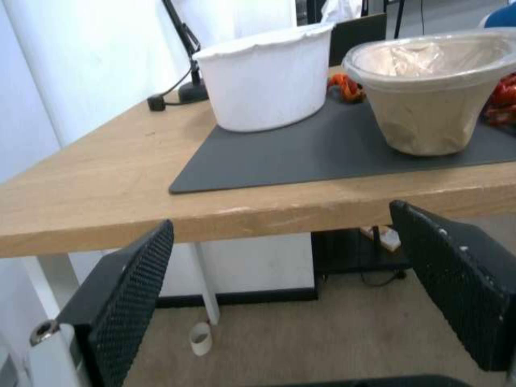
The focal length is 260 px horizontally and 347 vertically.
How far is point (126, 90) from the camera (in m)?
0.86
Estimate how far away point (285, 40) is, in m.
0.32
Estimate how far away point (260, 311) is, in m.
1.12
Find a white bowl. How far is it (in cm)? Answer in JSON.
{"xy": [264, 78], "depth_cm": 33.7}
